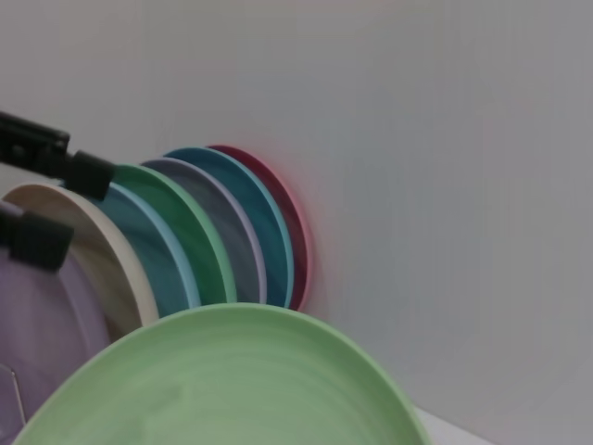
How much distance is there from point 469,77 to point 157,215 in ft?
0.730

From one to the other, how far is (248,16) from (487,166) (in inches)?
8.89

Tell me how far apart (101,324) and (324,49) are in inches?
9.88

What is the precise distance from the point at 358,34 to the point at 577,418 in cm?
31.3

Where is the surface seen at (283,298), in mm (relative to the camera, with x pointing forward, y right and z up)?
(447, -15, -59)

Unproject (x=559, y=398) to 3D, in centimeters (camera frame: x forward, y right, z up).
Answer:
(40.1, 18.1, -12.3)

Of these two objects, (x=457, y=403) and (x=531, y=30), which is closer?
(x=531, y=30)

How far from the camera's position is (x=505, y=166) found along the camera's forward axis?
1.223ft

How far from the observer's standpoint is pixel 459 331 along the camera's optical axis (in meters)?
0.431

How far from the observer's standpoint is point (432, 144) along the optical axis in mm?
397

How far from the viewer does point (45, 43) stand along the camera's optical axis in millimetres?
630

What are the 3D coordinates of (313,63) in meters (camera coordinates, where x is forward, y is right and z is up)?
(0.434, 0.008, 0.124)

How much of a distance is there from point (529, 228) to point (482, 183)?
0.141ft

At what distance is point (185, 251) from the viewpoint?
385 millimetres

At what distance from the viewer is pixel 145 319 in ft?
1.077

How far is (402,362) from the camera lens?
0.470m

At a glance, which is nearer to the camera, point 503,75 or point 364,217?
point 503,75

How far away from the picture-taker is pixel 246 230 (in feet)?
1.362

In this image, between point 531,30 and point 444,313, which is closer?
point 531,30

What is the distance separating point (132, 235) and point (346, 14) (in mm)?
215

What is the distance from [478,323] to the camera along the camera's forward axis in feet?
1.375
